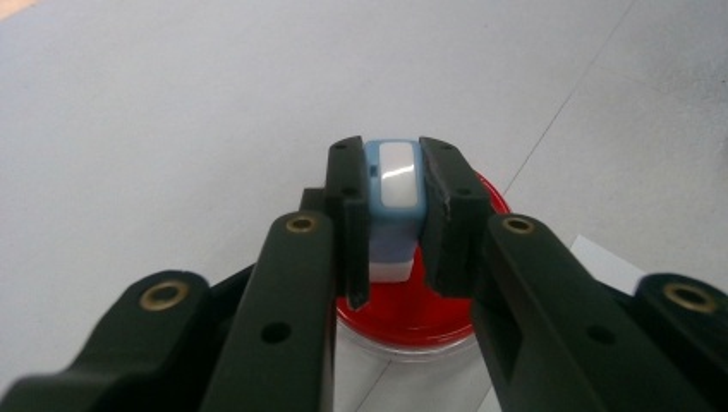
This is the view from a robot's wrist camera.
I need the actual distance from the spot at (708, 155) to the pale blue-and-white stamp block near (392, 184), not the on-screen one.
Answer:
16 cm
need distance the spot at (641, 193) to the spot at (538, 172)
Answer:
4 cm
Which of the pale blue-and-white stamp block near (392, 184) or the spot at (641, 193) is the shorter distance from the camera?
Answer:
the pale blue-and-white stamp block near (392, 184)
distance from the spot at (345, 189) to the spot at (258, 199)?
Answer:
8 cm
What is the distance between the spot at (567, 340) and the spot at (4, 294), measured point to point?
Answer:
18 cm
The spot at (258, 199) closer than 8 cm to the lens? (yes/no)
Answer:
no
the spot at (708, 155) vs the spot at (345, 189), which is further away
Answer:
the spot at (708, 155)
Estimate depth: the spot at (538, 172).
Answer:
16 cm
